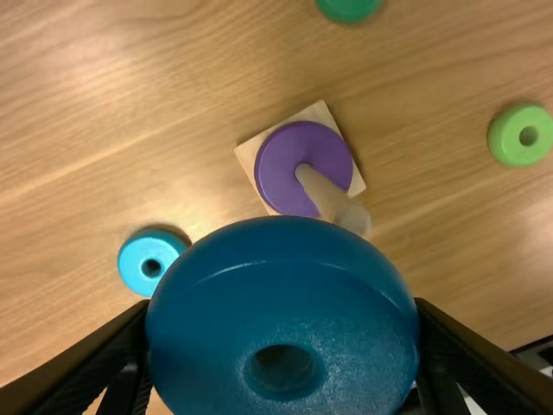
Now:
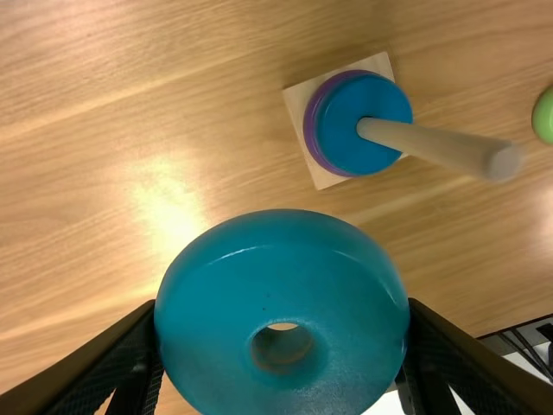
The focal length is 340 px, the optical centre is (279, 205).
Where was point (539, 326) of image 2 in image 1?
[540, 350]
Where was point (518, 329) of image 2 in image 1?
[517, 355]
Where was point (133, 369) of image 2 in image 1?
on the gripper
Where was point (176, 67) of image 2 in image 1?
[141, 129]
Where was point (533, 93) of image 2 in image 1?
[484, 119]
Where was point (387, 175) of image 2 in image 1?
hidden
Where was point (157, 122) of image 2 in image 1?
[129, 179]
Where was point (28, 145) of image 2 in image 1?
[19, 209]
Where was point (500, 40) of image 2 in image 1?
[441, 74]
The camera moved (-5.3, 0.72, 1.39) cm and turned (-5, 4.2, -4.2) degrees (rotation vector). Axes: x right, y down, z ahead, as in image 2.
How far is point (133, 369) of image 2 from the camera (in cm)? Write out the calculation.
Match in image 1: it moves with the camera, so can't triangulate
Estimated depth: about 6.3 cm
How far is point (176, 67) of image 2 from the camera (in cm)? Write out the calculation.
Match in image 1: (141, 129)
Lens distortion: small
Corrected for the turn = (141, 129) rotated by (5, -4.2, 4.2) degrees = (115, 82)
Parallax in x = 115 - 176 = -61 px
Pixels from centre = 115 - 279 = -164 px
Depth = (focal length * move right - pixels from centre * move ahead) / parallax = (340 * (-5.3) - (-164) * 1.39) / (-61) = (-1802 - (-227.96)) / (-61) = -1574.04 / (-61) = 25.8 cm
